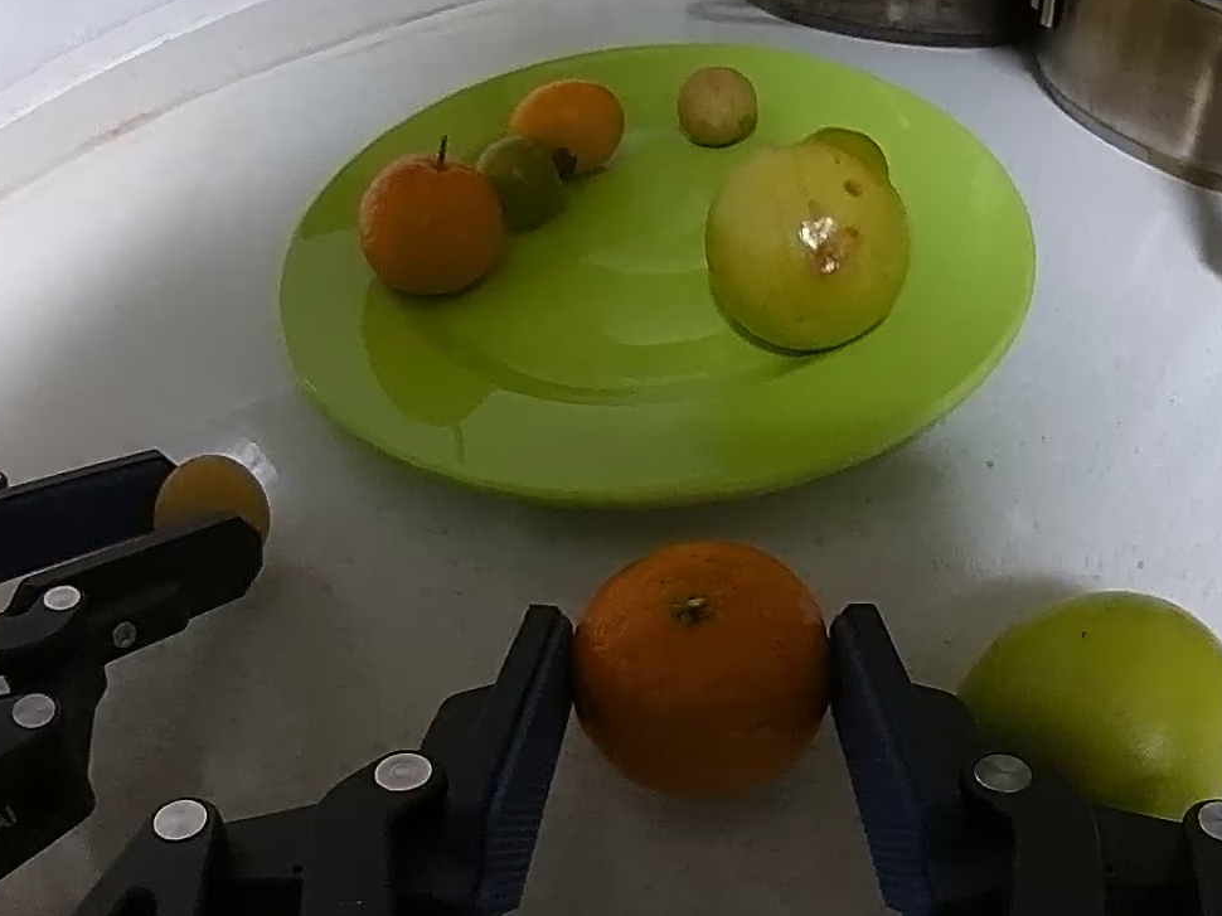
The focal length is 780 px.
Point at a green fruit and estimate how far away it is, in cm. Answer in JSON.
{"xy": [804, 233], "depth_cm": 16.0}
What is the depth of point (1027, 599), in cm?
15.0
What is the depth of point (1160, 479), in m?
0.17
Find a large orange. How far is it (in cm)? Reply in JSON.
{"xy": [573, 115], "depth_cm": 23.0}
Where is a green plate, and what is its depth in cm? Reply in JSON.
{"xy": [587, 376], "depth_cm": 18.9}
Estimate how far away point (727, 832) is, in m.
0.12
